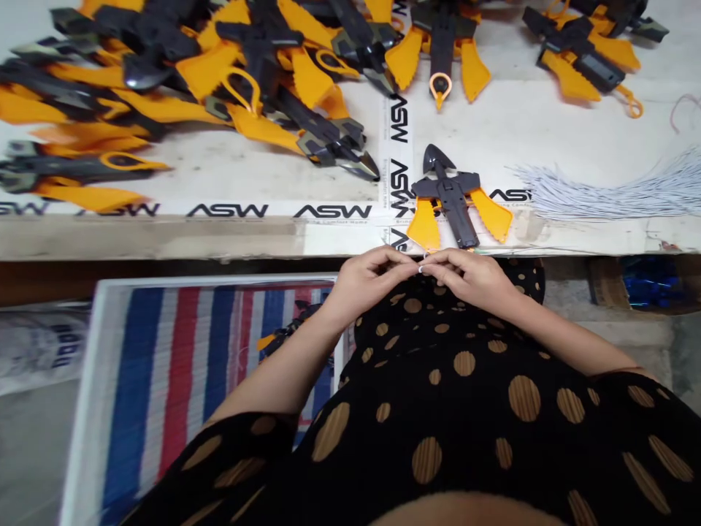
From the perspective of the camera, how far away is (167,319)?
1.175 m

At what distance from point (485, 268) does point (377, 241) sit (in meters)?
0.187

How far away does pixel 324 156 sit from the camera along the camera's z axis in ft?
1.229

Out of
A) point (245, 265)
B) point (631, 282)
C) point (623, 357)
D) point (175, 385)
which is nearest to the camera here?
point (623, 357)

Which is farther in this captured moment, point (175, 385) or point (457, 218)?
point (175, 385)

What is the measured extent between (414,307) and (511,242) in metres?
0.273

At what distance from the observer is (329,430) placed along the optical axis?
0.669ft

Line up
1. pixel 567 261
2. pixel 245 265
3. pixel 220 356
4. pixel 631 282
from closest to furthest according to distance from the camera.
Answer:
pixel 631 282 → pixel 567 261 → pixel 220 356 → pixel 245 265

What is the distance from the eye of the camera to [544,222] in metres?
0.269

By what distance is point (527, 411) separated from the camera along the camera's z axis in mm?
147

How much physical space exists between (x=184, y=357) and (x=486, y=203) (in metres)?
1.322

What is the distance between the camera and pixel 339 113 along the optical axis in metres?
0.385

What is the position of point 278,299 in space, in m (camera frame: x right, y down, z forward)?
(-0.296, 0.226, 1.342)

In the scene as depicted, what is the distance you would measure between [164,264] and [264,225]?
1354 mm

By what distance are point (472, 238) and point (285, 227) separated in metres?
0.281

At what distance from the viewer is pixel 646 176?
0.685 feet

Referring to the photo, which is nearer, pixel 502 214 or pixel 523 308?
pixel 523 308

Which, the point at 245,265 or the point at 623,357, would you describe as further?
the point at 245,265

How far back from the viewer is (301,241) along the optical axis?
41.2 centimetres

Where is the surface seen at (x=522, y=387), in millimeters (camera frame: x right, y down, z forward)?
(143, 150, 163)

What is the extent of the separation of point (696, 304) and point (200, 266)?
2.331 m

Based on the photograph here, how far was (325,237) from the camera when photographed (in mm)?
399

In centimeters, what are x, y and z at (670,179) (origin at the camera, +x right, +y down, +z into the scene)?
(47.2, -18.0, 18.9)
